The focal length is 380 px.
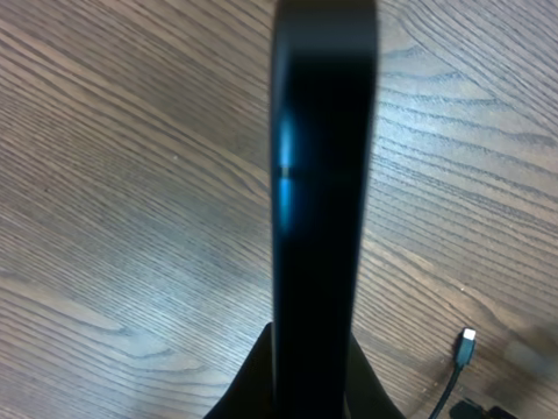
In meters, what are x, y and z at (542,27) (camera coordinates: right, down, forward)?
(0.168, -0.116, 0.232)

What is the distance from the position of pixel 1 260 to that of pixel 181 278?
13.4 cm

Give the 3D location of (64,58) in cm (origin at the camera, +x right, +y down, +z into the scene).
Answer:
(-13.8, -9.7, 24.8)

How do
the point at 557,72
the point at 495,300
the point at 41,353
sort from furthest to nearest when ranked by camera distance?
the point at 41,353 → the point at 495,300 → the point at 557,72

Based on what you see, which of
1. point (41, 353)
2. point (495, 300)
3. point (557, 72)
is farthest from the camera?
point (41, 353)

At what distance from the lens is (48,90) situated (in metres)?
0.25

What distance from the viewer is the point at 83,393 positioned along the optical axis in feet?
1.04

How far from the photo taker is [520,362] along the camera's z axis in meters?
0.30

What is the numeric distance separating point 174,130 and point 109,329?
16.5 cm

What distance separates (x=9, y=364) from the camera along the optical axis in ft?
1.02

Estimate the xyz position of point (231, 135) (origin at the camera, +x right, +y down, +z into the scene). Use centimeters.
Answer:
(-3.2, -5.0, 25.7)

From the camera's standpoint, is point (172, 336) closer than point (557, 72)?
No

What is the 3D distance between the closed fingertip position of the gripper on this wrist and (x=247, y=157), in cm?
18.1

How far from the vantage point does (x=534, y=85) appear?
0.790 ft

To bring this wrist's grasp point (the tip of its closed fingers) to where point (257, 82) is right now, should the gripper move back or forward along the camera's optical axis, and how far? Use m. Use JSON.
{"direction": "forward", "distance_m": 0.152}

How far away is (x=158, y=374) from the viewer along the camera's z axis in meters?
0.31

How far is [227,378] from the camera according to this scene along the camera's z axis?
0.31 m

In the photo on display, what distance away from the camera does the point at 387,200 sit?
0.871 ft

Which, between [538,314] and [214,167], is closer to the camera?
[214,167]

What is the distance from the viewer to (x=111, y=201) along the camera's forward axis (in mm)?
273

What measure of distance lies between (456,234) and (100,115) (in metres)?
0.26

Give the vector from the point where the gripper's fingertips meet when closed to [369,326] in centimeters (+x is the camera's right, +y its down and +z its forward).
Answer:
(6.7, 5.8, 19.7)

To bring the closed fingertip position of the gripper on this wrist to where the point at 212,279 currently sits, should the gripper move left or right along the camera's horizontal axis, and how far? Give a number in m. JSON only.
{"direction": "left", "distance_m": 0.053}

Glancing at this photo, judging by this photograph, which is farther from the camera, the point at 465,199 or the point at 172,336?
the point at 172,336

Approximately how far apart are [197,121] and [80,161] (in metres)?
0.09

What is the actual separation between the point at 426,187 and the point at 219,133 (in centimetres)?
14.8

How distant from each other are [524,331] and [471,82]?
0.654 ft
